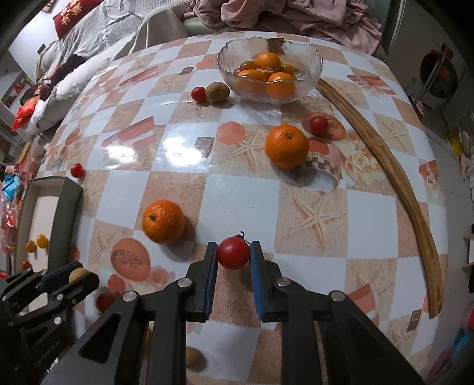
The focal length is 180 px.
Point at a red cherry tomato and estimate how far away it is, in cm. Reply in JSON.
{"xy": [233, 252], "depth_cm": 10.5}
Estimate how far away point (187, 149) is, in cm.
17.9
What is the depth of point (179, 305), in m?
0.06
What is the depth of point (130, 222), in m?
0.16
